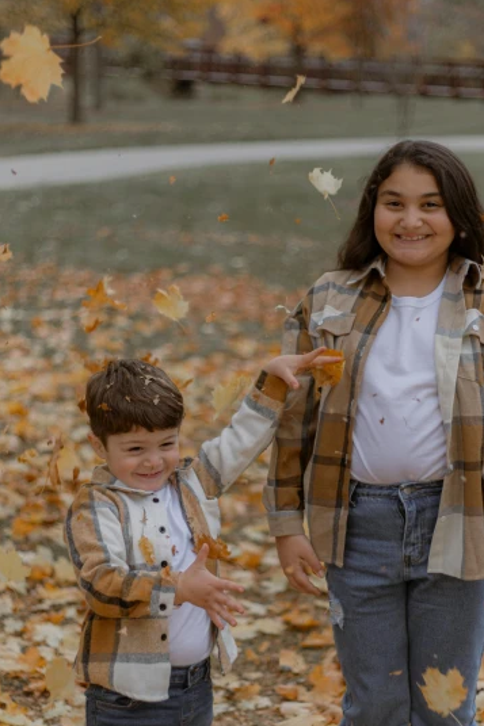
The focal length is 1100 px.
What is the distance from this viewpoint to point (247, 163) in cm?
1720

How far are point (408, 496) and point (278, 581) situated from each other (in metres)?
2.54

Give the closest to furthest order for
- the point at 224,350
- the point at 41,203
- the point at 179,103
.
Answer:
the point at 224,350
the point at 41,203
the point at 179,103

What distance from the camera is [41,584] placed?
4.70m

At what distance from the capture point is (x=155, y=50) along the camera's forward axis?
30.2 metres

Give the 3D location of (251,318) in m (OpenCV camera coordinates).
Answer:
(0.08, -0.37, 9.35)

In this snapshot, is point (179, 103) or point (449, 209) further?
point (179, 103)

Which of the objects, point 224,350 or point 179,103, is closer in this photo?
point 224,350

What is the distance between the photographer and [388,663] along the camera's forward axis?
8.30 ft

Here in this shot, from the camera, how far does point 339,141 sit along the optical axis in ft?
68.8

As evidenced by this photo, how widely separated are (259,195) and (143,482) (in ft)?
40.7

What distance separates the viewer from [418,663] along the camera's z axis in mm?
2521

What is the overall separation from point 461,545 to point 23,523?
315cm

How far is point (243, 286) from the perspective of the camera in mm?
10503

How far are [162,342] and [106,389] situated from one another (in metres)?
6.18

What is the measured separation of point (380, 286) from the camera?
8.29 feet

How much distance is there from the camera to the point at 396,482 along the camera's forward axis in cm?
244

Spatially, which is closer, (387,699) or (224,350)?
(387,699)

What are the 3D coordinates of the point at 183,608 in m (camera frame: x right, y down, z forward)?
(-0.12, 0.52, 2.29)

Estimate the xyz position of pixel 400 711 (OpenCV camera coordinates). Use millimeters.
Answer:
(380, 836, 2588)

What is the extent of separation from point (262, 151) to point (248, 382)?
1663cm

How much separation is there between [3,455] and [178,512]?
3807 millimetres

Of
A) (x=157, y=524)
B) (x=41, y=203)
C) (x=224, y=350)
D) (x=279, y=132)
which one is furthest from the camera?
(x=279, y=132)
